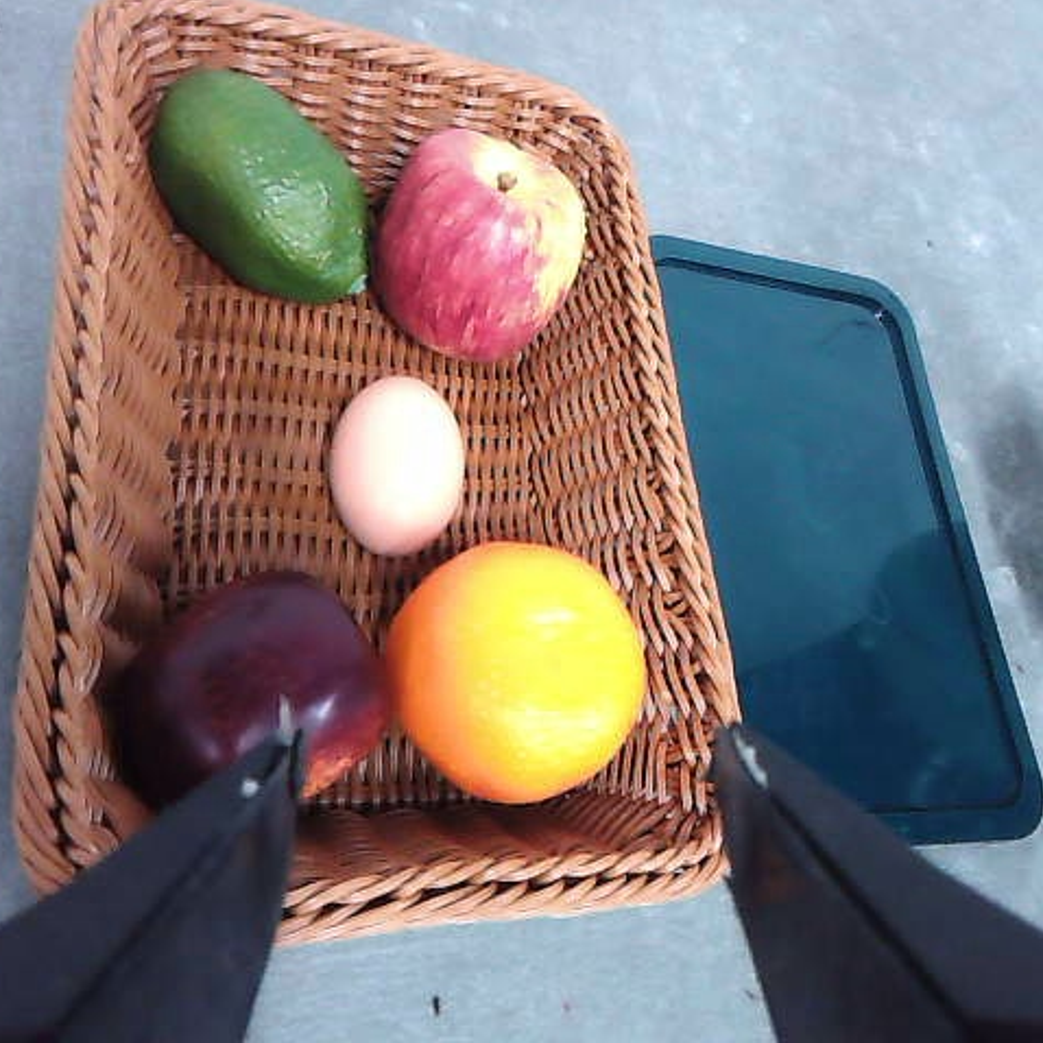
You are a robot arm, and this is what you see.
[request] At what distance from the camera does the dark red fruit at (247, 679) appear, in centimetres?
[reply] 24.2 centimetres
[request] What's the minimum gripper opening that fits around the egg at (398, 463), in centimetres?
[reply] 4.2 centimetres
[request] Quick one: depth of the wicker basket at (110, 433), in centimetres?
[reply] 27.2 centimetres
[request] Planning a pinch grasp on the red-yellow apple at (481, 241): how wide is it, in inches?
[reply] 2.7 inches
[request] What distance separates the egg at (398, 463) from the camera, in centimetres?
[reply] 30.8 centimetres
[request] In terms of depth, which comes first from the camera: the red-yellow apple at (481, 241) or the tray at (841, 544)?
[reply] the red-yellow apple
